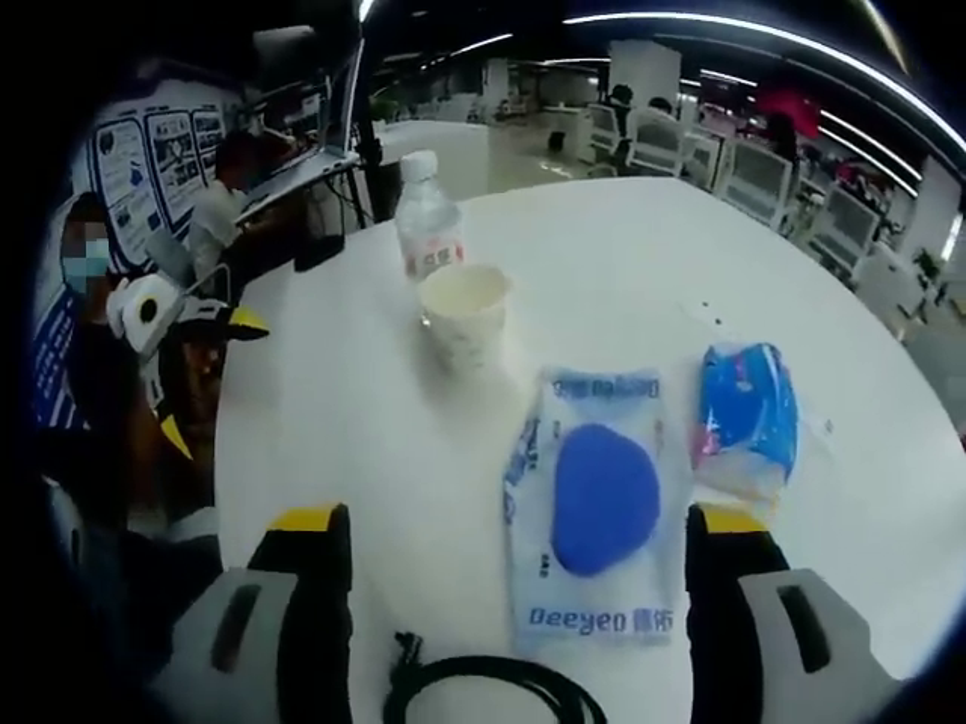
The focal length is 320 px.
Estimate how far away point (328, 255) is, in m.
0.44
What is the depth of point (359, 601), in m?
0.16
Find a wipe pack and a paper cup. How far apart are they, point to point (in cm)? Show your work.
Wipe pack: at (598, 475), depth ≈ 20.9 cm
Paper cup: at (464, 294), depth ≈ 24.0 cm
Difference in the image plane ≈ 16.4 cm
Depth difference = 24.0 - 20.9 = 3.1 cm
Straight-line distance = √(difference in the image plane² + depth difference²) = √(16.4² + 3.1²) = 16.7 cm
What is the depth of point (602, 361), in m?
0.30
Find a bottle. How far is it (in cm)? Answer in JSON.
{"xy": [427, 214], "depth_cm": 23.5}
